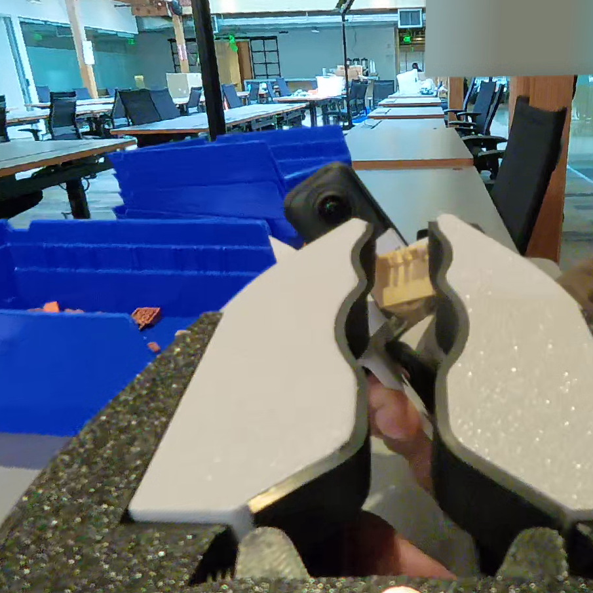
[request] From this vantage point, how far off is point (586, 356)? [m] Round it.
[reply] 0.08
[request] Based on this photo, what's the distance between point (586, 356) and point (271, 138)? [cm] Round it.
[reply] 88
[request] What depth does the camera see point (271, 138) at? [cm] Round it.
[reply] 91
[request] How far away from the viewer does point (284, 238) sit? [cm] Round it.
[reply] 74
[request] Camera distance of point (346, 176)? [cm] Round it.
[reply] 28
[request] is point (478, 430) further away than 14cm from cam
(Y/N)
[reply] N
